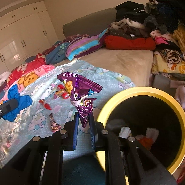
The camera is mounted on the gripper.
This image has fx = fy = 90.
> Is the spot at (78, 167) nearer to the camera than the purple snack wrapper at (78, 91), or the other way round?
The purple snack wrapper at (78, 91)
> is the spot at (55, 141) more distant from the lens than the spot at (116, 73)
Answer yes or no.
No
> What distance separates the small dark purple wrapper at (54, 125) from the camera?
24 cm
